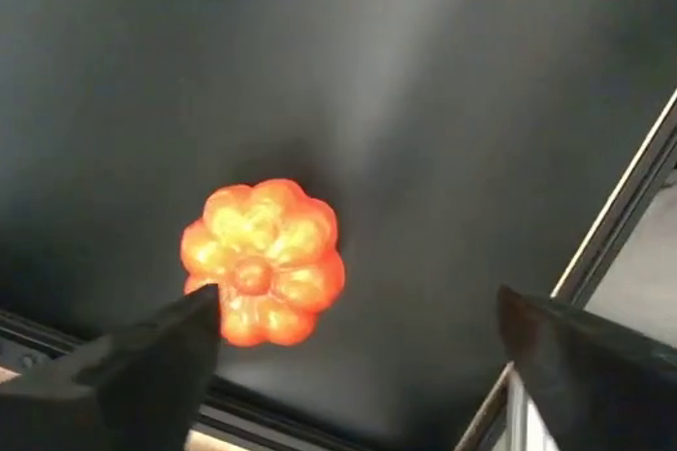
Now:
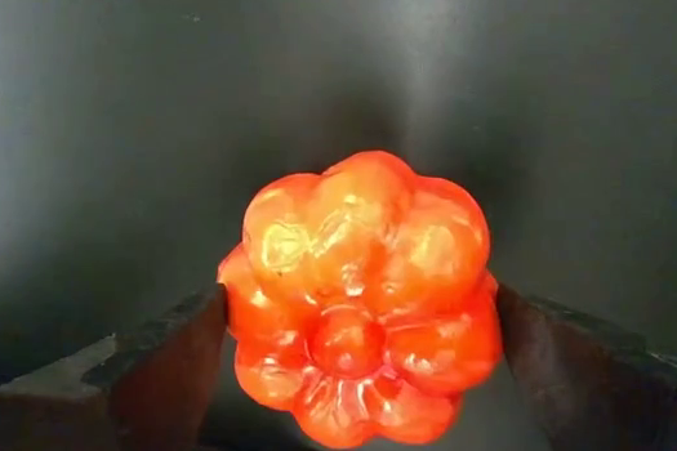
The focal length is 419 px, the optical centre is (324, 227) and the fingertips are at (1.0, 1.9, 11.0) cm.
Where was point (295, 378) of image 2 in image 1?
[222, 293]
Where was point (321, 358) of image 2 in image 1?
[237, 283]
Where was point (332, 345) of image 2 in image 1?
[243, 276]
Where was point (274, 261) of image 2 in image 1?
[219, 228]
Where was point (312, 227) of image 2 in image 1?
[243, 213]
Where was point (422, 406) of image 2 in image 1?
[291, 317]
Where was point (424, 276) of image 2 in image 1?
[299, 245]
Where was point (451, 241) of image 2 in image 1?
[315, 230]
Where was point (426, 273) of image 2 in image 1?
[300, 244]
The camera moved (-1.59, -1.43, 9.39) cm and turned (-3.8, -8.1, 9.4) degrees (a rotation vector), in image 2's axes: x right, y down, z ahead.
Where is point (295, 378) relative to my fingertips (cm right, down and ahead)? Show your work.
In image 1: (222, 293)
Lens distortion: small
Without the rotation = (222, 293) rotated by (3.8, 8.1, -9.4) degrees = (293, 274)
Disparity in y = 274 - 378 = -104 px
Pixels from centre = 274 - 227 = 47 px
Depth = (focal length * move down - pixels from centre * move ahead) / disparity = (419 * (-1.43) - 47 * 9.39) / (-104) = (-599.17 - 441.33) / (-104) = -1040.5 / (-104) = 10.0 cm
Right of the camera = (x - centre x) * depth / focal length = (295 - 324) * 10.0 / 419 = -0.7 cm
Down from the camera = (y - centre y) * depth / focal length = (378 - 227) * 10.0 / 419 = 3.6 cm
Offset = (right, down, depth) - fingertips = (-0.7, 3.6, 10.0) - (1.0, 1.9, 11.0) = (-1.7, 1.7, -1.0) cm
Between the fingers? maybe
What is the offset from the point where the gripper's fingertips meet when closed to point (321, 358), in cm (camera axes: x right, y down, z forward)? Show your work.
In image 1: (237, 283)
Lens distortion: small
Without the rotation = (237, 283) rotated by (3.8, 8.1, -9.4) degrees = (305, 263)
Disparity in y = 263 - 358 = -95 px
Pixels from centre = 263 - 227 = 36 px
Depth = (focal length * move down - pixels from centre * move ahead) / disparity = (419 * (-1.43) - 36 * 9.39) / (-95) = (-599.17 - 338.04) / (-95) = -937.21 / (-95) = 9.9 cm
Right of the camera = (x - centre x) * depth / focal length = (321 - 324) * 9.9 / 419 = -0.1 cm
Down from the camera = (y - centre y) * depth / focal length = (358 - 227) * 9.9 / 419 = 3.1 cm
Offset = (right, down, depth) - fingertips = (-0.1, 3.1, 9.9) - (1.0, 1.9, 11.0) = (-1.1, 1.2, -1.1) cm
Between the fingers? yes
